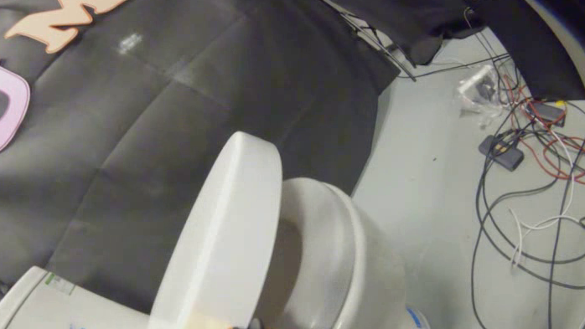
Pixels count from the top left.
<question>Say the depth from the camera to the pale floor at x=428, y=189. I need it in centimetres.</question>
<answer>66.9</answer>
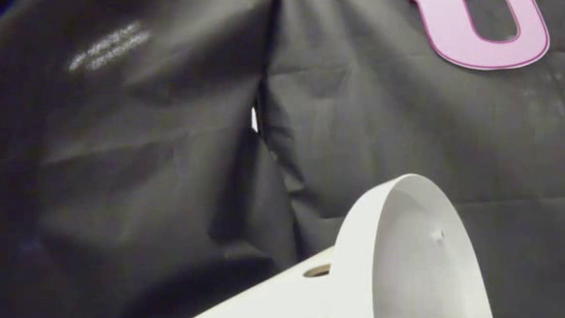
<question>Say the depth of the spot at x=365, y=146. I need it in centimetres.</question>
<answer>66.1</answer>
